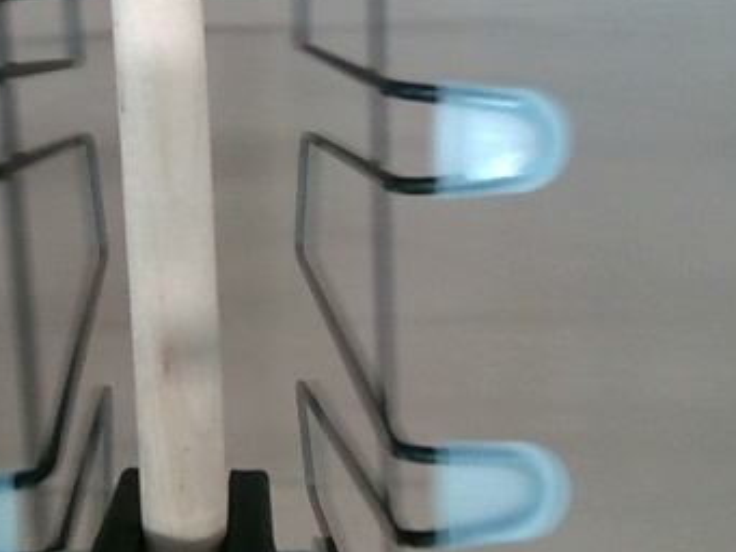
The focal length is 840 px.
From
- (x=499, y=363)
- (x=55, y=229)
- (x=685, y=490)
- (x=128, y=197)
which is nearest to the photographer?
(x=128, y=197)

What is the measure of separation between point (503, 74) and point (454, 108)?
272 millimetres

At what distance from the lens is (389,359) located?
0.443 meters

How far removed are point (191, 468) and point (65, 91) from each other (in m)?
0.305

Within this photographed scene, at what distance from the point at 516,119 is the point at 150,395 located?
0.255 feet

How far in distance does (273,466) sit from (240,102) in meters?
0.194

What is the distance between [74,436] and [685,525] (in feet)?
1.087

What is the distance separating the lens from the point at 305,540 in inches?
18.44

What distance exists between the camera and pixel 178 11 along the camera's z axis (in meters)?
0.117

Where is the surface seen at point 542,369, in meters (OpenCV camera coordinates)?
(0.088, 0.047, 0.454)

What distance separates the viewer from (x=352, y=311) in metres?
0.434

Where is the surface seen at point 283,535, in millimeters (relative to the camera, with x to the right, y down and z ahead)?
(-47, 141, 466)

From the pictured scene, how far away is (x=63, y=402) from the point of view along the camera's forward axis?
427mm

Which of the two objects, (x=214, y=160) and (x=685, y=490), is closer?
(x=214, y=160)

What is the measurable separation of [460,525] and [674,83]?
31.5 centimetres

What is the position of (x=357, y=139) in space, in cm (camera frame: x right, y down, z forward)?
(-0.6, -6.7, 40.8)

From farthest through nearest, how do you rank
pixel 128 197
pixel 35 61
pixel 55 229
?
pixel 55 229
pixel 35 61
pixel 128 197

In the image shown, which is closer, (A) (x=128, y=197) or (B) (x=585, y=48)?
(A) (x=128, y=197)

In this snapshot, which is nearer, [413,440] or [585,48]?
[585,48]

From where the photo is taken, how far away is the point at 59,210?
0.401 m

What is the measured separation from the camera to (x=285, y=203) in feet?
1.356

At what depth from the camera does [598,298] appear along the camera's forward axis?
1.461 ft

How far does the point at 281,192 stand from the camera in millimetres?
412
